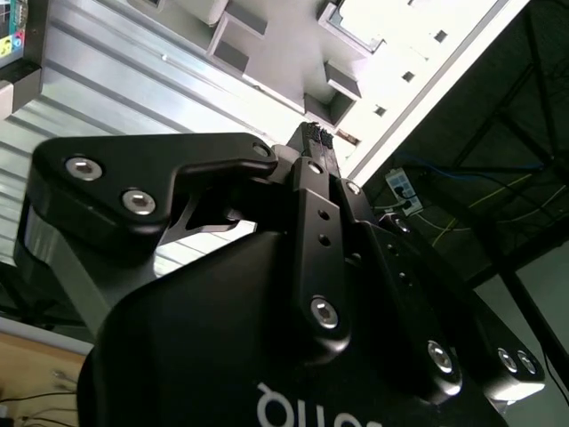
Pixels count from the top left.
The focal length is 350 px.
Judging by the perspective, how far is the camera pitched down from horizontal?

50°.

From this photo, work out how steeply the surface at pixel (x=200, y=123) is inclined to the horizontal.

0°.

